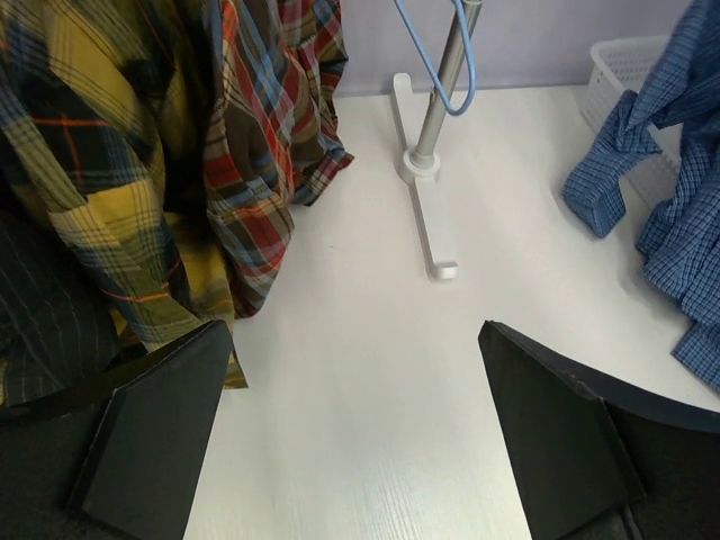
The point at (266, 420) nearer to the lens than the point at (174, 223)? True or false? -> false
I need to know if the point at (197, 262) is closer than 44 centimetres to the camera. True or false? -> true
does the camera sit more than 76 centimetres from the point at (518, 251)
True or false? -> false
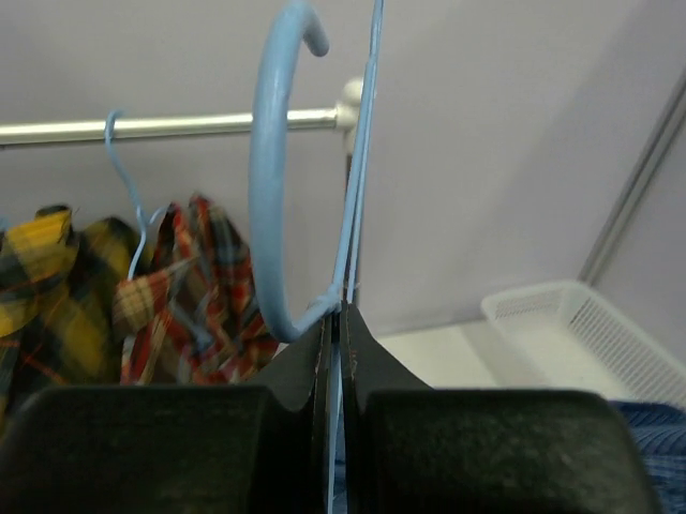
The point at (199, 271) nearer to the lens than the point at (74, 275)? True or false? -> false
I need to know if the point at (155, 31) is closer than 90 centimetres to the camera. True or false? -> true
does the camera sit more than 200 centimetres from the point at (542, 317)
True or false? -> false
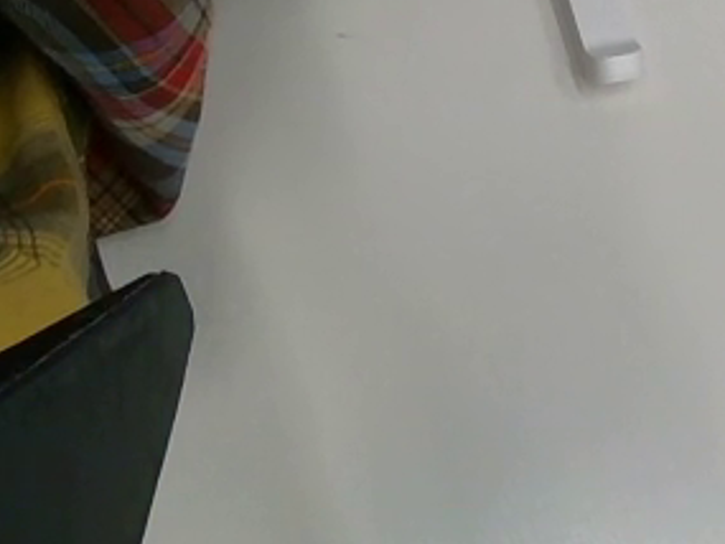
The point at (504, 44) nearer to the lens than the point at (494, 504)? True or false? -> false
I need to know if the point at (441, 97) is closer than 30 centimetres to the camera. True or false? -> false
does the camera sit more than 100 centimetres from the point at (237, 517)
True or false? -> false
